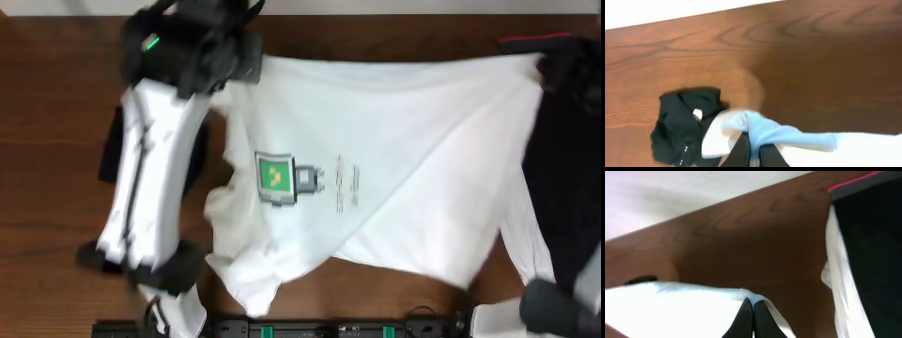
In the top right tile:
[INFO] viewer distance to pixel (748, 33): 19 inches
[INFO] dist the crumpled black garment located at (681, 127) to pixel (624, 101): 10 inches
[INFO] pixel (695, 27) to pixel (803, 13) dist: 14 inches
[INFO] the crumpled black garment located at (681, 127) distance from viewpoint: 16 inches
[INFO] pixel (642, 122) camera distance: 19 inches
[INFO] Euclidean pixel (642, 122)–pixel (772, 28): 20 inches
[INFO] pixel (695, 27) camera depth: 20 inches
[INFO] pixel (887, 24) or pixel (624, 101) in front: Pixel (887, 24)
